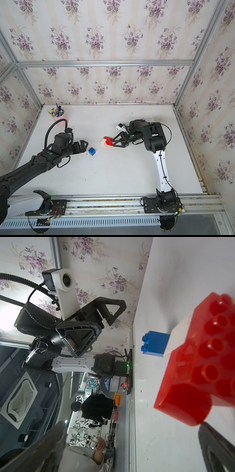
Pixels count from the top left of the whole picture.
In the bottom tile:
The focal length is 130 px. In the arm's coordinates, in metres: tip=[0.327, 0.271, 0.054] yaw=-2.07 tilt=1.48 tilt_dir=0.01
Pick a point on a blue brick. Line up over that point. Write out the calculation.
Blue brick: at (156, 344)
Where the gripper would land: (213, 432)
Offset right in the image ≈ -0.038 m
Offset up in the image ≈ 0.109 m
Image right, in the arm's axes = (cos(yaw), sin(yaw)) = (cos(-2.07), sin(-2.07)) = (-0.479, -0.878)
Image up, in the arm's axes = (-sin(yaw), cos(yaw)) = (0.878, -0.479)
Move = offset right × image right + offset up × image up = -0.038 × (-0.479, -0.878) + 0.109 × (0.878, -0.479) = (0.114, -0.019) m
Goal = tip + move = (0.327, 0.271) + (0.114, -0.019) = (0.441, 0.252) m
Length of the move = √(0.114² + (-0.019)²) = 0.116 m
Lined up to begin with (within 0.02 m)? 0.116 ≥ 0.02, so no
